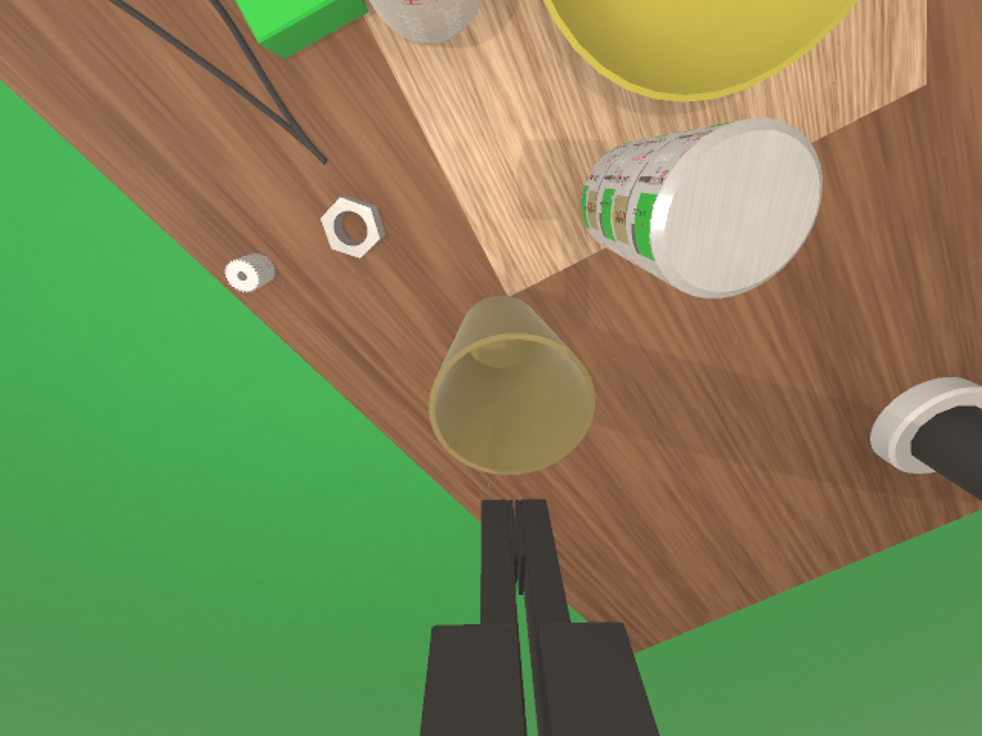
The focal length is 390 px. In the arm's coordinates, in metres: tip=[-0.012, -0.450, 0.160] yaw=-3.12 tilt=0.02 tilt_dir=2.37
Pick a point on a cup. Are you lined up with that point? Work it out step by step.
Cup: pixel (510, 391)
Spot straight below the gripper: (492, 330)
Offset right in the picture ~ 0.011 m
Offset up in the picture ~ -0.035 m
Picture right, in the arm's axes = (cos(yaw), sin(yaw)) = (cos(-3.12), sin(-3.12)) = (-1.000, -0.022)
Picture up, in the arm's axes = (-sin(yaw), cos(yaw)) = (0.022, -1.000)
Move = offset right * picture right + offset up * picture up = 0.011 * (-1.000, -0.022) + (-0.035) * (0.022, -1.000) = (-0.012, 0.035) m
Target = tip + move = (-0.012, -0.450) + (-0.012, 0.035) = (-0.024, -0.415) m
Length of the move = sqrt((-0.012)**2 + 0.035**2) = 0.037 m
Lined up (within 0.02 m)? 0.037 >= 0.02, so no
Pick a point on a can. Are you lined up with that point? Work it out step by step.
Can: pixel (708, 204)
Spot straight below the gripper: (492, 330)
Offset right in the picture ~ 0.075 m
Offset up in the picture ~ 0.095 m
Picture right, in the arm's axes = (cos(yaw), sin(yaw)) = (cos(-3.12), sin(-3.12)) = (-1.000, -0.022)
Picture up, in the arm's axes = (-sin(yaw), cos(yaw)) = (0.022, -1.000)
Move = offset right * picture right + offset up * picture up = 0.075 * (-1.000, -0.022) + 0.095 * (0.022, -1.000) = (-0.073, -0.097) m
Target = tip + move = (-0.012, -0.450) + (-0.073, -0.097) = (-0.085, -0.547) m
Length of the move = sqrt((-0.073)**2 + (-0.097)**2) = 0.121 m
Lined up (within 0.02 m)? 0.121 >= 0.02, so no
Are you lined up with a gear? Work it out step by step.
Gear: pixel (250, 272)
Spot straight below the gripper: (492, 330)
Offset right in the picture ~ -0.156 m
Offset up in the picture ~ 0.048 m
Picture right, in the arm's axes = (cos(yaw), sin(yaw)) = (cos(-3.12), sin(-3.12)) = (-1.000, -0.022)
Picture up, in the arm's axes = (-sin(yaw), cos(yaw)) = (0.022, -1.000)
Move = offset right * picture right + offset up * picture up = -0.156 * (-1.000, -0.022) + 0.048 * (0.022, -1.000) = (0.157, -0.045) m
Target = tip + move = (-0.012, -0.450) + (0.157, -0.045) = (0.145, -0.495) m
Length of the move = sqrt(0.157**2 + (-0.045)**2) = 0.163 m
Lined up (within 0.02 m)? 0.163 >= 0.02, so no
